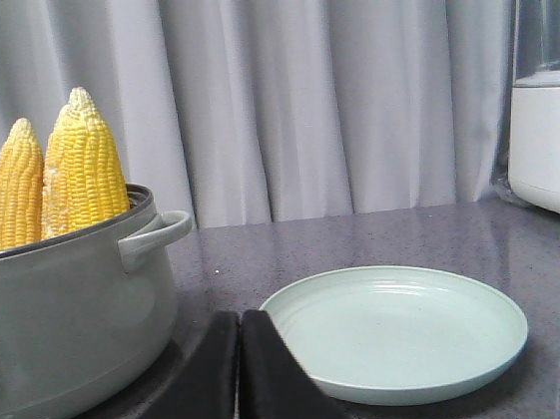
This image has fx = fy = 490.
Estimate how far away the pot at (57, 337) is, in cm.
33.9
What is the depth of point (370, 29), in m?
0.709
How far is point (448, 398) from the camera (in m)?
0.306
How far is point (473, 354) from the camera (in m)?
0.353
